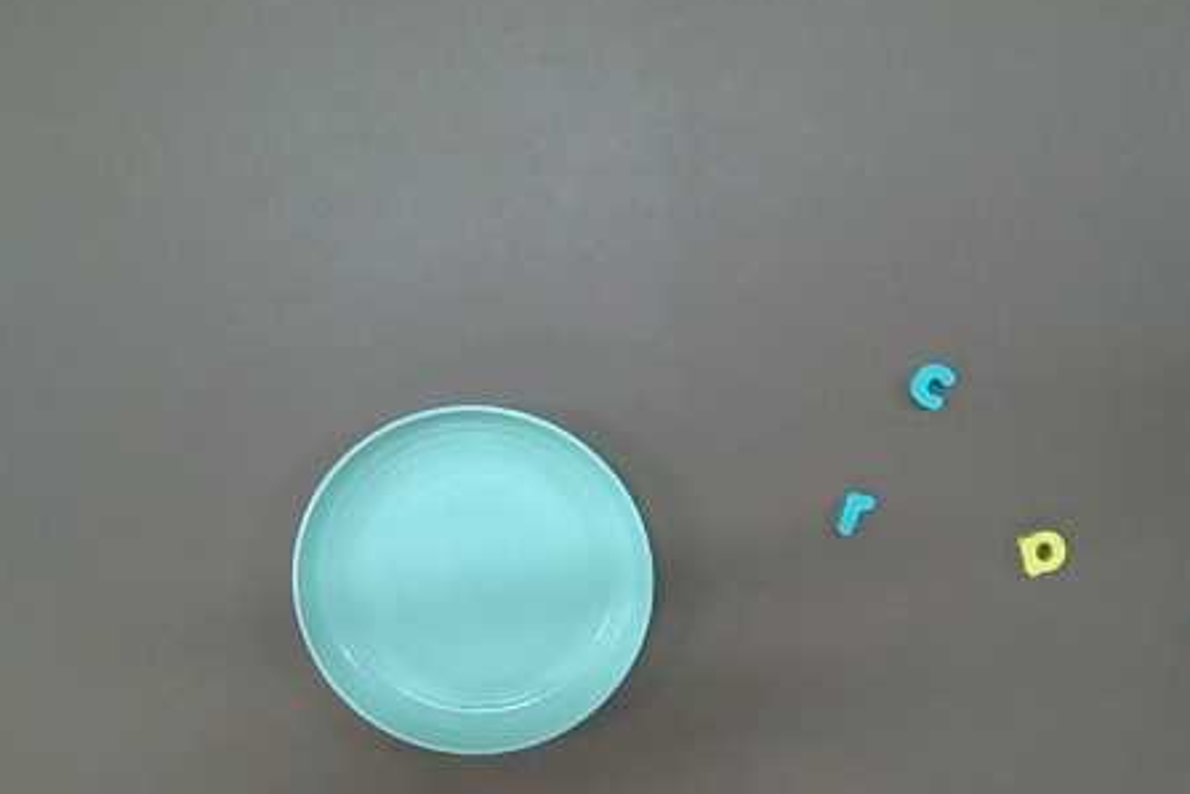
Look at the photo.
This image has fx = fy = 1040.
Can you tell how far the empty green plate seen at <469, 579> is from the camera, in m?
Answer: Estimated at 0.588 metres.
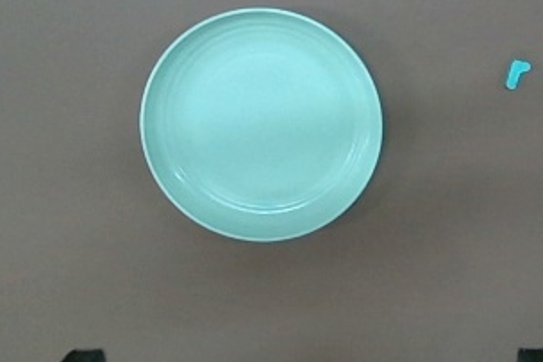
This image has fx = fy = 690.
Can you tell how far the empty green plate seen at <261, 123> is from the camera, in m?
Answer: Estimated at 0.588 metres.
